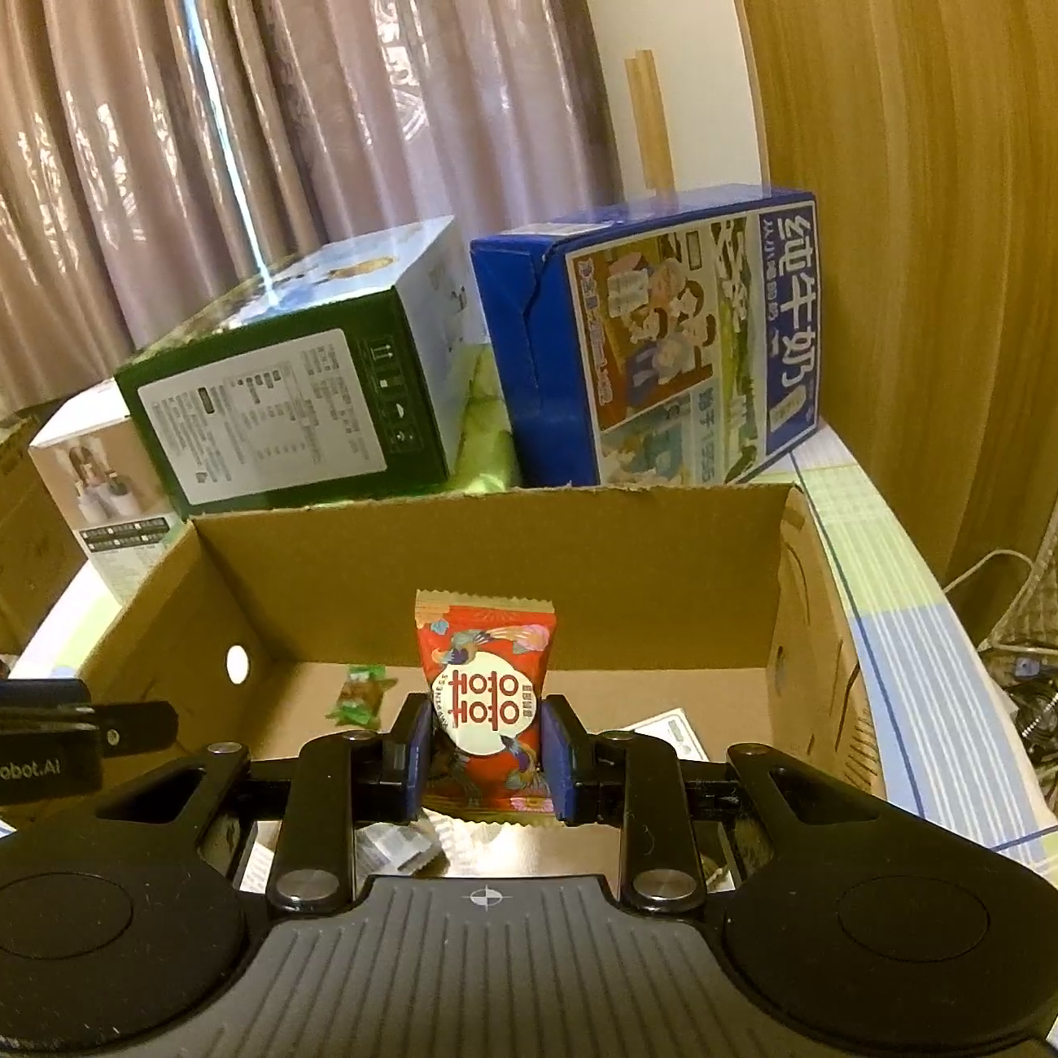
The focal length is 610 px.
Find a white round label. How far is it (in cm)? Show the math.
Pixel: (484, 699)
Endpoints: (448, 665), (515, 737)
Size in pixels = sqrt((515 - 448)^2 + (737 - 665)^2) = 98 px
Physical size ≈ 2.4 cm
Depth = focal length * physical size / size in pixels = 610 * 2.4 / 98 = 14.9 cm
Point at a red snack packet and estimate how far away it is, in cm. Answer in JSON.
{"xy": [484, 652], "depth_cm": 15.0}
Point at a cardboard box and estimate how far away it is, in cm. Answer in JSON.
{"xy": [656, 336], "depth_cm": 34.9}
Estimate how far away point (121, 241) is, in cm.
115.1
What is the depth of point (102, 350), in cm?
129.6
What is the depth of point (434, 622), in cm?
15.6
